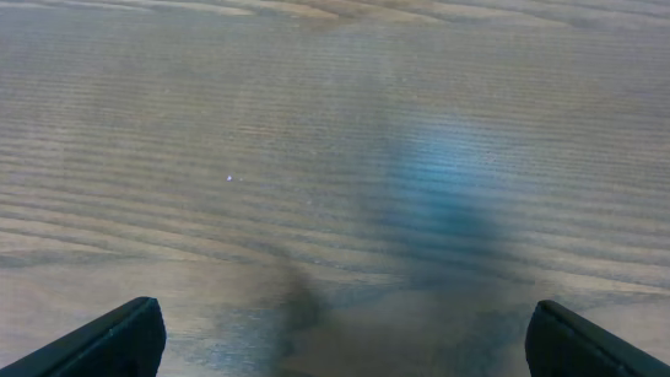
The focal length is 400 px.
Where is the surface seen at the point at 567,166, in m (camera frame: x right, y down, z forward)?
(0.126, -0.012, 0.212)

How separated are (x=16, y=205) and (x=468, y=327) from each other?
23.9cm

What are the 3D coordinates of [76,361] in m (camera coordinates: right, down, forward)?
(-0.043, 0.029, 0.068)

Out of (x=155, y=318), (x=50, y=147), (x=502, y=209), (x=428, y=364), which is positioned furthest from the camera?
(x=50, y=147)

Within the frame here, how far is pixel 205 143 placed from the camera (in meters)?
0.23

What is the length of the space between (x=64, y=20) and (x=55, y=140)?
0.11 metres

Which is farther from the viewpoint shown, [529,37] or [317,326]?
[529,37]

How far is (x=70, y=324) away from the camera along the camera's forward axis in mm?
184

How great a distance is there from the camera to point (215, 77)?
0.25 m

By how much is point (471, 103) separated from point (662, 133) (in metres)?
0.11

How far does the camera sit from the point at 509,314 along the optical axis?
0.18 metres

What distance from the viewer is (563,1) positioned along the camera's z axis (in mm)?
275

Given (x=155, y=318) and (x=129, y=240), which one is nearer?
(x=155, y=318)

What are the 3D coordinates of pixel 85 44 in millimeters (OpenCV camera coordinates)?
(-173, -99, 273)

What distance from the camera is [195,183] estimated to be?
8.52 inches

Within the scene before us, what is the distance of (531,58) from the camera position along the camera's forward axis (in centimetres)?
25.0

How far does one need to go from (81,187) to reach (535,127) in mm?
256

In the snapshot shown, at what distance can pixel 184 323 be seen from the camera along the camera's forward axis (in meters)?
0.18

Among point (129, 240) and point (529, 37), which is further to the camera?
point (529, 37)

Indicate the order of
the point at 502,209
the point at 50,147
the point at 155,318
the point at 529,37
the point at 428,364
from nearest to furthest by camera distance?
the point at 155,318 → the point at 428,364 → the point at 502,209 → the point at 50,147 → the point at 529,37

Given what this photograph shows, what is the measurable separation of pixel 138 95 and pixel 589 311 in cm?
27.3

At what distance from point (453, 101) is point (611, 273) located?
0.12 meters

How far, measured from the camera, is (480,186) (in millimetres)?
208
